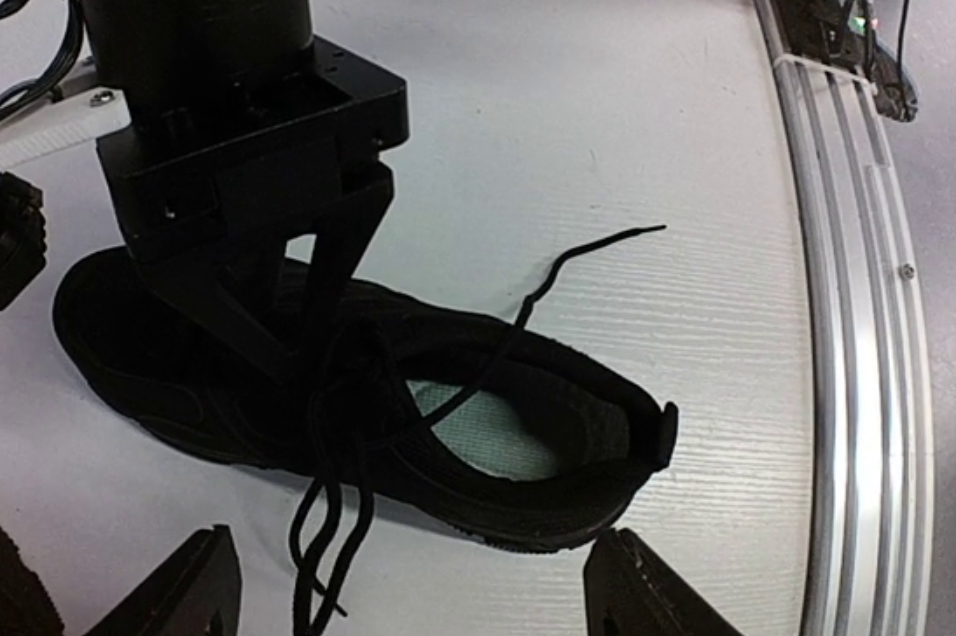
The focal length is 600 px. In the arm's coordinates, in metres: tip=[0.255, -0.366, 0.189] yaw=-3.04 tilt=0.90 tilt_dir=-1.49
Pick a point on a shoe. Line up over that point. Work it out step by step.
Shoe: pixel (362, 432)
Spot straight below the gripper: (412, 537)
Offset right in the picture ≈ -0.017 m
Offset up in the picture ≈ 0.036 m
Picture right, in the arm's axes = (cos(yaw), sin(yaw)) = (cos(-3.04), sin(-3.04)) = (-0.995, -0.101)
Picture up, in the arm's axes = (-sin(yaw), cos(yaw)) = (0.101, -0.995)
Move = offset right * picture right + offset up * picture up = -0.017 * (-0.995, -0.101) + 0.036 * (0.101, -0.995) = (0.021, -0.034) m
New position = tip + move = (0.255, -0.366) + (0.021, -0.034) = (0.276, -0.400) m
Length of the move = sqrt(0.021^2 + (-0.034)^2) = 0.040 m
Already lined up (within 0.02 m)? 0.040 >= 0.02, so no
